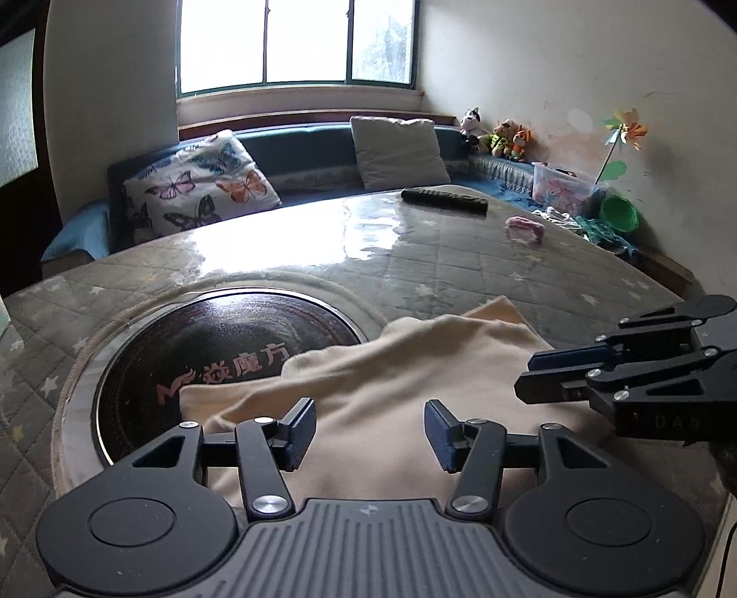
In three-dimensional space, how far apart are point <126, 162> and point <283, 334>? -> 1.71 m.
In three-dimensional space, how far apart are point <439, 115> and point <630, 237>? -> 1.78 m.
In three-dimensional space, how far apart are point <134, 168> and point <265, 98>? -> 1.22 m.
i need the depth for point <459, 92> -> 2.23 m.
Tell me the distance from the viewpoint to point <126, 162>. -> 1.25 m.
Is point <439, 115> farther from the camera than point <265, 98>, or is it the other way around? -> Point <439, 115>.
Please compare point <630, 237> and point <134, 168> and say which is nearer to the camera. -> Point <134, 168>.
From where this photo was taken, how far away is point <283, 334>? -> 0.29 m.
